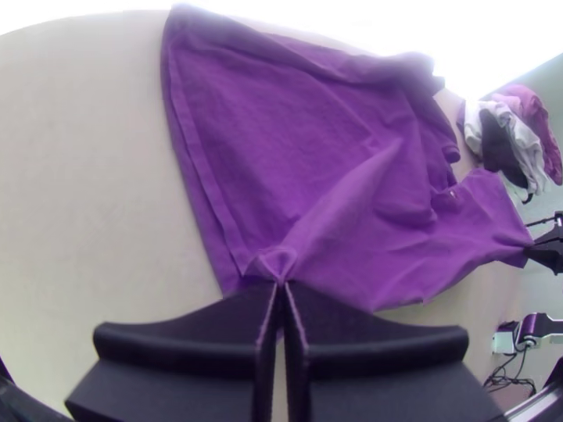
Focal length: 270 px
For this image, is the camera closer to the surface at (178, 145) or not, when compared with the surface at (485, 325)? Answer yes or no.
Yes.

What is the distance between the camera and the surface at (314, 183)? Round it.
29cm.

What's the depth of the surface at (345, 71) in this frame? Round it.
36cm.

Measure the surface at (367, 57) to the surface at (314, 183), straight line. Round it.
26cm.

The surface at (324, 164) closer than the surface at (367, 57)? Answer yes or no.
Yes.

